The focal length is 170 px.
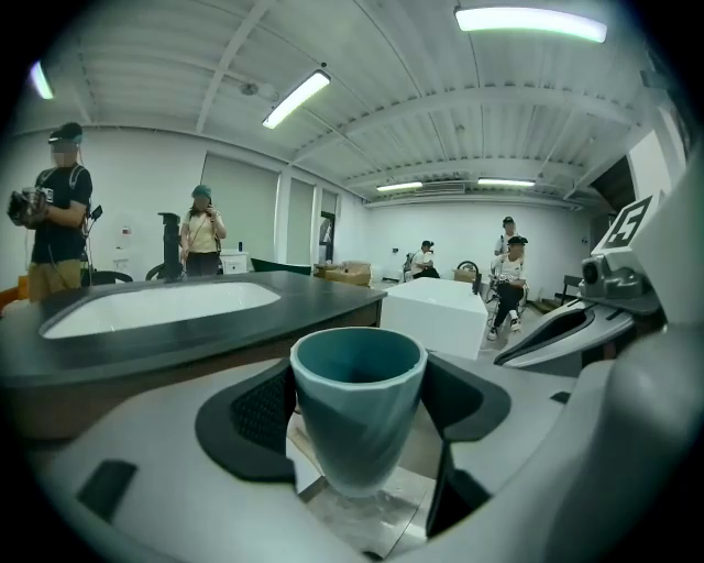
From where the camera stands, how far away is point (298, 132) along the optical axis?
7.358ft

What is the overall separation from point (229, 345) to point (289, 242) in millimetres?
3899

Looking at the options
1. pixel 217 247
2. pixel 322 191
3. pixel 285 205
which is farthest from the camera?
pixel 322 191

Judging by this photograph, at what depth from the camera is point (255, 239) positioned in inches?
119.76

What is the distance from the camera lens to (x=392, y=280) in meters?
5.42

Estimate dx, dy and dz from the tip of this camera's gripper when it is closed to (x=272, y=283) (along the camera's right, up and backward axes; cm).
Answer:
(-22.6, 4.0, -30.3)

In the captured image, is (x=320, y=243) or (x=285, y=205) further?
(x=320, y=243)

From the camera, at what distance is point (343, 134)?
213.4 centimetres

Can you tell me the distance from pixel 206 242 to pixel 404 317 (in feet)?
6.51

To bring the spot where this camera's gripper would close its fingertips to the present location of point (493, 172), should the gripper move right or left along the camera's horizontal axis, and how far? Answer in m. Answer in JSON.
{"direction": "right", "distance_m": 2.961}

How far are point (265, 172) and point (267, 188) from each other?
0.36m

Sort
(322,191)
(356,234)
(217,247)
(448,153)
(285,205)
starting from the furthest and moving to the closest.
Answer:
(356,234) > (322,191) > (285,205) > (448,153) > (217,247)

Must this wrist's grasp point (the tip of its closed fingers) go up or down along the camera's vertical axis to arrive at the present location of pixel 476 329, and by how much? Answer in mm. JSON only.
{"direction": "down", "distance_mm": 258}

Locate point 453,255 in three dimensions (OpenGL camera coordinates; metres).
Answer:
(2.810, 0.637, -4.276)

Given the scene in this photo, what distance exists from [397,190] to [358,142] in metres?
2.45

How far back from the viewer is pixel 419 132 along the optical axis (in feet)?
6.82

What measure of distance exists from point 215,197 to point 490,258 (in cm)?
630.0

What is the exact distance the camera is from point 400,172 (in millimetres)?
3388

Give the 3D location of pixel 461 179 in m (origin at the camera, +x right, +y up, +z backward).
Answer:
(2.640, 2.435, -3.331)

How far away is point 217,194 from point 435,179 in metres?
4.86

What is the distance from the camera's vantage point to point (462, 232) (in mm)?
4069

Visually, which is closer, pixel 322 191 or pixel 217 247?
pixel 217 247

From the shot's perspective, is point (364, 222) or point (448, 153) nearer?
point (448, 153)

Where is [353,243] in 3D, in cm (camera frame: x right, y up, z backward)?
(-2.7, 116.4, -549.5)

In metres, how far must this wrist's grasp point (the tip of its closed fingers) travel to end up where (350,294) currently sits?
0.24

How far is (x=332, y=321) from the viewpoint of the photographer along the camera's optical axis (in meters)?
0.25

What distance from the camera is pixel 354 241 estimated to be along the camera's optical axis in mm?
5528
